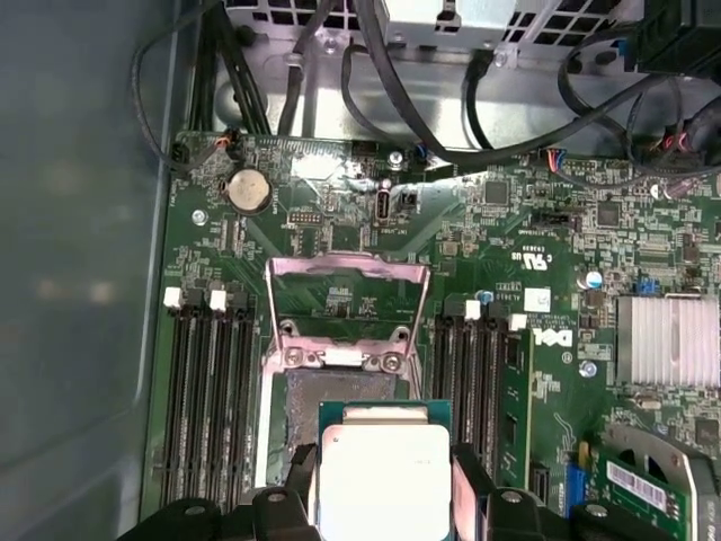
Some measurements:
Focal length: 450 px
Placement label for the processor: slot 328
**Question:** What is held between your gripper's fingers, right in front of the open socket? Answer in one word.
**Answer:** CPU

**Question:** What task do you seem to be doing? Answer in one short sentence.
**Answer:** I seem to be installing a processor into a motherboard socket or removing it.

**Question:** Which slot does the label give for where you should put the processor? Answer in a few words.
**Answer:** Slot 328

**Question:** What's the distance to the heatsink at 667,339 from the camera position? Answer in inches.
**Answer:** 8.3

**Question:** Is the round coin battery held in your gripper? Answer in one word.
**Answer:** No

